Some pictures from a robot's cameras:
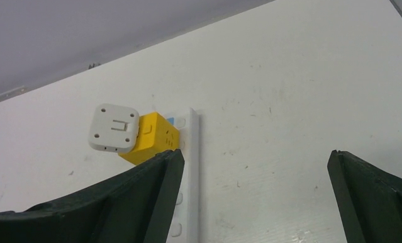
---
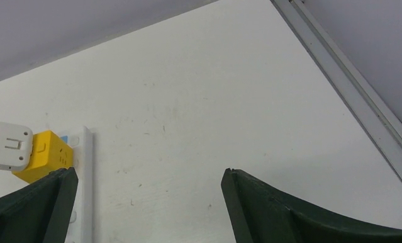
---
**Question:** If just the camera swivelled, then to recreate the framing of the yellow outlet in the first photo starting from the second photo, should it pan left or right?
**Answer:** Left

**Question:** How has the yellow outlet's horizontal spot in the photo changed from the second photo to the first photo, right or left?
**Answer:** Right

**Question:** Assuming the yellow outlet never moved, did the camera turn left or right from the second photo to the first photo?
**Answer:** Left

